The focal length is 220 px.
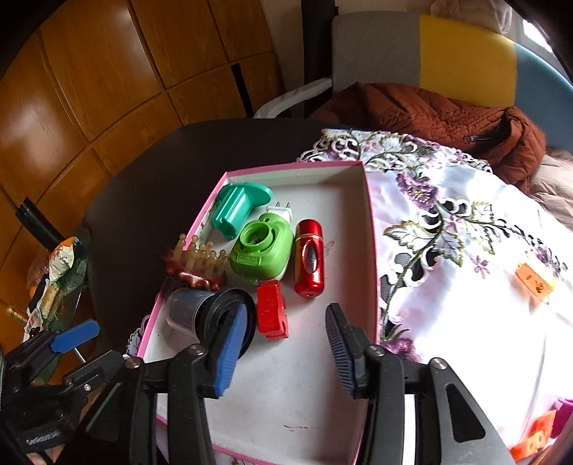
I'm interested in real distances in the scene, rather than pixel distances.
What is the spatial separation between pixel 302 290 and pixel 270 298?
3.0 centimetres

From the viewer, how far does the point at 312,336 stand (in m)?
0.163

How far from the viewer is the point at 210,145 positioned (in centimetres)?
45.5

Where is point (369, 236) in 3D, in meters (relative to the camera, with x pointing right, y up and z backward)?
(0.076, 0.012, -0.190)

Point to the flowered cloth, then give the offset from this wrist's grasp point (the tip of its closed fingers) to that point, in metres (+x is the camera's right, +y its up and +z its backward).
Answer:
(466,286), offset (0.168, 0.003, -0.023)

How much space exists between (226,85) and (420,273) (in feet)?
3.856

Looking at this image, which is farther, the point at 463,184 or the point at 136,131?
the point at 136,131

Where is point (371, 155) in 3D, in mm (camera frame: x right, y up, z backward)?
(127, 140, -285)

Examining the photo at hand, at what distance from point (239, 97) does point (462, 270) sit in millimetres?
1233

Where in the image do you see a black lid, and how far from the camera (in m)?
[211, 318], 0.137 m

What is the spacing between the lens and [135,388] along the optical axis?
51 millimetres

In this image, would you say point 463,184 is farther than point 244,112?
No

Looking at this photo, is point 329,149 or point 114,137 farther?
point 114,137

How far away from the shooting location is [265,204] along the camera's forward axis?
10.05 inches

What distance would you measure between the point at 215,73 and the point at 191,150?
2.291 ft

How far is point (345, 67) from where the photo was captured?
0.642m

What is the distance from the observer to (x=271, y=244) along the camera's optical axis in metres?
0.184

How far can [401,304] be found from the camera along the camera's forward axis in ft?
0.553

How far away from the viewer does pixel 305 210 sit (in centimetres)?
24.7
